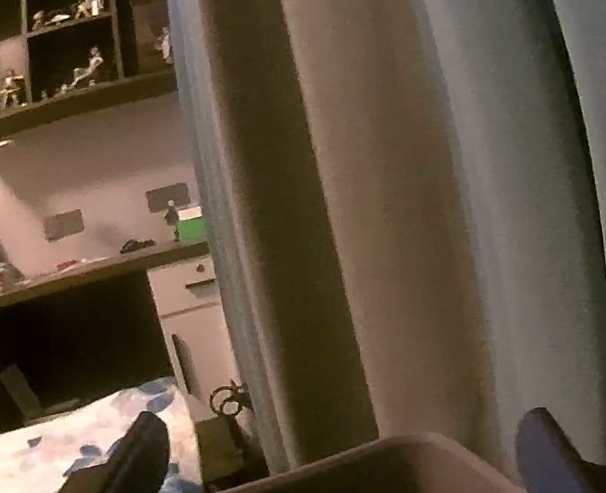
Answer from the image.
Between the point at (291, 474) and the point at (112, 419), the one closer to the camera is the point at (291, 474).
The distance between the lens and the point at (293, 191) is 44.3 cm.
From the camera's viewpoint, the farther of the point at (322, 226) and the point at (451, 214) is the point at (322, 226).
